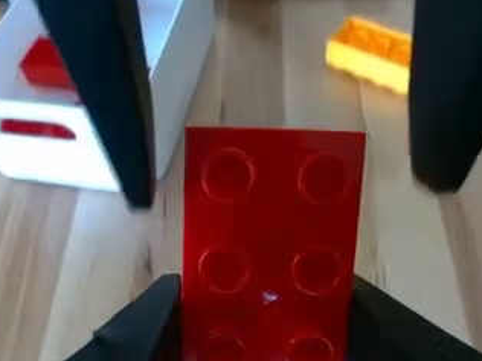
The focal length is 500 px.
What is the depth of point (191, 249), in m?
0.091
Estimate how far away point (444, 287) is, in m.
0.262
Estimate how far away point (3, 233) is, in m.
0.315
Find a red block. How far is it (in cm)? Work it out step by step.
Location: (272, 178)
Opposite edges: (182, 288), (349, 292)
Span in the image = sqrt((349 - 182)^2 + (292 - 288)^2) = 167 px
Actual span ≈ 3.1 cm
Depth = focal length * actual span / span in the image = 500 * 3.1 / 167 = 9.3 cm
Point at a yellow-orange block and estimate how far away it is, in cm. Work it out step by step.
Location: (369, 49)
Opposite edges: (363, 78), (381, 26)
Span in the image = sqrt((381 - 363)^2 + (78 - 26)^2) = 55 px
Actual span ≈ 3.6 cm
Depth = focal length * actual span / span in the image = 500 * 3.6 / 55 = 32.7 cm
